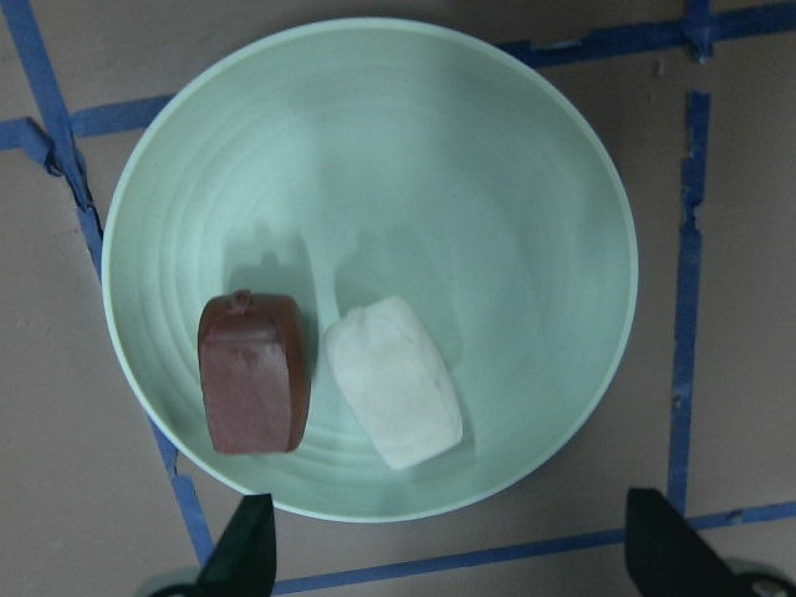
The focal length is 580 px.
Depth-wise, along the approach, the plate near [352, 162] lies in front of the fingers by 0.069 meters.
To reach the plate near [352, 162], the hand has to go left.
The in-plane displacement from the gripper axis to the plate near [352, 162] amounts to 0.031 meters to the left and 0.102 meters up.
